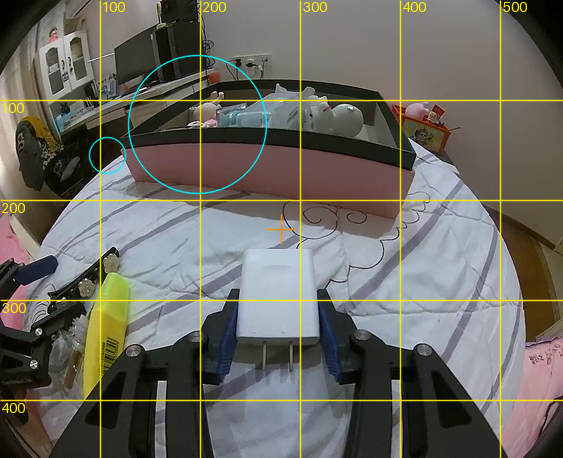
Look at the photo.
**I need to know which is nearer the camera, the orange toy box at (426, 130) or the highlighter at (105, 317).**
highlighter

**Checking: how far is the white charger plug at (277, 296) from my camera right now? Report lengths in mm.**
101

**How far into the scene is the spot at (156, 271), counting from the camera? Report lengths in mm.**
130

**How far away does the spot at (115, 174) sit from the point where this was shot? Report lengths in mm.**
219

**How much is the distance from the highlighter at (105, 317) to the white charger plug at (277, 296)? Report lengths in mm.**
103

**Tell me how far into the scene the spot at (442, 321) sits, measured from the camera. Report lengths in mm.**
98

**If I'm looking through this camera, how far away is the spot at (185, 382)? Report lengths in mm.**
51

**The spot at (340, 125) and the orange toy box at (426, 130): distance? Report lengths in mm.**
1024

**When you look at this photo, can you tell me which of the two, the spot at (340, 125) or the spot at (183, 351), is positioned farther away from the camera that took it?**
spot at (340, 125)

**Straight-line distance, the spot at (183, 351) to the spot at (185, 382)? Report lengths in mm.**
15

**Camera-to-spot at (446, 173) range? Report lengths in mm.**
198

